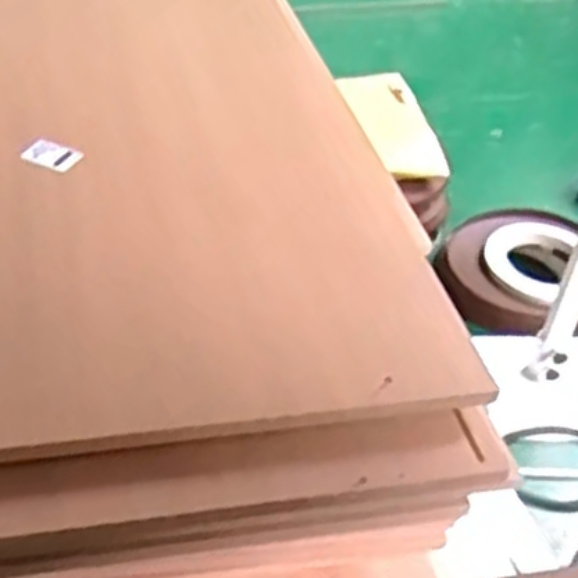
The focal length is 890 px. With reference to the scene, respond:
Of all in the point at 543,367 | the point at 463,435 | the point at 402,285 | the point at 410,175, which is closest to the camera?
the point at 463,435

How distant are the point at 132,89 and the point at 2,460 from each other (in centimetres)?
56.5

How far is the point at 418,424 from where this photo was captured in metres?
0.758

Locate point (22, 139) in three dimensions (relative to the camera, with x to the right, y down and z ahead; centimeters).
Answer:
(-31.8, -17.8, 103.3)

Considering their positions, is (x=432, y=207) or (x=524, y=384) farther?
(x=432, y=207)

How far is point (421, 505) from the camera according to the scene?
79.4 centimetres

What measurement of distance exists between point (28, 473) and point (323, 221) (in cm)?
47.3

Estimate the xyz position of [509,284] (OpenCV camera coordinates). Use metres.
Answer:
(0.525, -0.013, 2.260)

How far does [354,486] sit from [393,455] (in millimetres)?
44

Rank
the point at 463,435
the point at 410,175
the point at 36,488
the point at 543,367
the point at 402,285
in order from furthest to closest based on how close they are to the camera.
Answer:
the point at 410,175 > the point at 543,367 > the point at 402,285 > the point at 463,435 > the point at 36,488

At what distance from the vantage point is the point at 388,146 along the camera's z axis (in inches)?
89.53

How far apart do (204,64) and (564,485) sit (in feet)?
4.017

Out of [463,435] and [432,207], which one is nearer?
[463,435]

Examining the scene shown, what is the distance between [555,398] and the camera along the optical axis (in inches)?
79.01

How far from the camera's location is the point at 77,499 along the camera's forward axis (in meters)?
0.673

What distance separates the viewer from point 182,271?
885mm

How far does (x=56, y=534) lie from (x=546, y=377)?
1522mm

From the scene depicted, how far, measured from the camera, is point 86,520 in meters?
0.667

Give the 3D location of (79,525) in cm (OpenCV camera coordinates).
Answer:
(-15.9, 18.0, 66.6)

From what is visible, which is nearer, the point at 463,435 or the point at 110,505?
the point at 110,505

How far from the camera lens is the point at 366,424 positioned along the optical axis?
2.456ft

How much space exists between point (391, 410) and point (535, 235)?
5.488 ft

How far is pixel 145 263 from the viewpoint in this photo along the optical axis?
2.869ft
